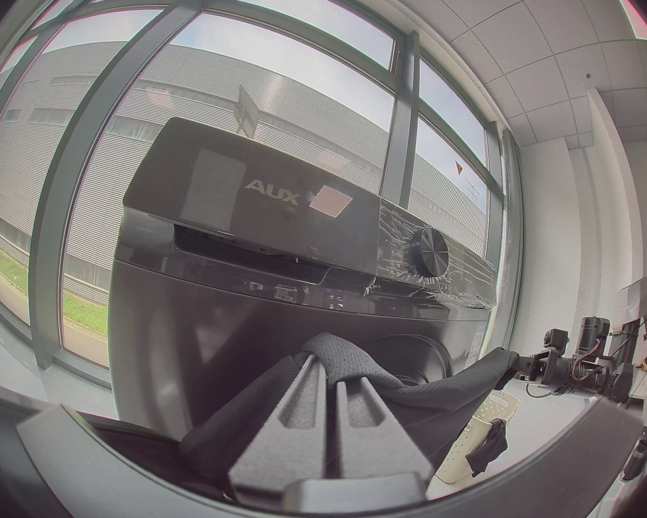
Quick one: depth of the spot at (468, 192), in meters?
About 1.472m.
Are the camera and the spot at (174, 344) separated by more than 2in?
Yes.
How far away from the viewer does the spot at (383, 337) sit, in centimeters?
About 20.4cm.
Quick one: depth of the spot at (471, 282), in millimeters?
About 273mm.
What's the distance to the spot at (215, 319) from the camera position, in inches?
About 5.2in.
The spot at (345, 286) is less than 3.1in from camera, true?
No.
